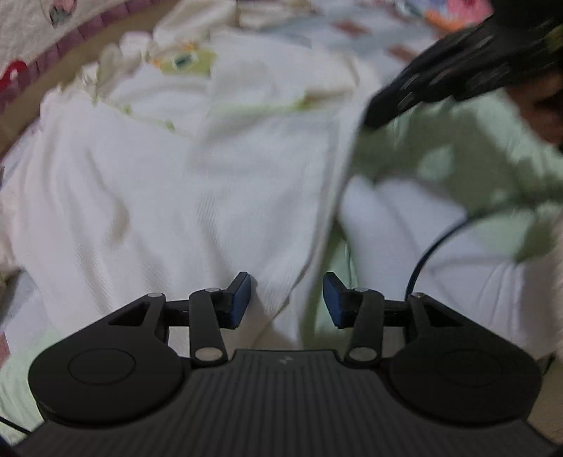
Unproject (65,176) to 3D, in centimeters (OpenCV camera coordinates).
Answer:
(-32.1, -6.1, 28.1)

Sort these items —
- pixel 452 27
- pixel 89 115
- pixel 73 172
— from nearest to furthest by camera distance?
pixel 73 172
pixel 89 115
pixel 452 27

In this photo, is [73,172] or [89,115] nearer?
[73,172]

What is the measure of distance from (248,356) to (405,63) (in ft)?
1.611

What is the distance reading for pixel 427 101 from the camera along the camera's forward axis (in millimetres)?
131

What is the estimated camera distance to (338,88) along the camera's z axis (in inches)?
12.16

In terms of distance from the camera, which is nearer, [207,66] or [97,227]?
[97,227]

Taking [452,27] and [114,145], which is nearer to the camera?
[114,145]

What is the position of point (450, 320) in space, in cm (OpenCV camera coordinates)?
(5.5, 3.4, 7.0)

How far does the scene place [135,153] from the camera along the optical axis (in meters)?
0.285

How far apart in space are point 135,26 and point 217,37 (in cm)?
26.3

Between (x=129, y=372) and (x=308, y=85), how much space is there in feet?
1.142

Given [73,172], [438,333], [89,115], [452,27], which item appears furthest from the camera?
[452,27]

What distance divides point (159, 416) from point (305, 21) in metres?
0.615

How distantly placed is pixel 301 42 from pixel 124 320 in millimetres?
485

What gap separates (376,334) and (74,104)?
569 mm

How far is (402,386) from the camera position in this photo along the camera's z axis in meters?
0.048

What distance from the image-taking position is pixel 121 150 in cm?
29.0

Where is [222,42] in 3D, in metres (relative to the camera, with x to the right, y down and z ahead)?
(-0.111, -0.319, 0.387)

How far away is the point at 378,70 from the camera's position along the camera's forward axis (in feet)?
1.173

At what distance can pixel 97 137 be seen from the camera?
30.4 centimetres

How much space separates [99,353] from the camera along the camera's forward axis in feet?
0.166

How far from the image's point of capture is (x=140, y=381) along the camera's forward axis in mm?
47
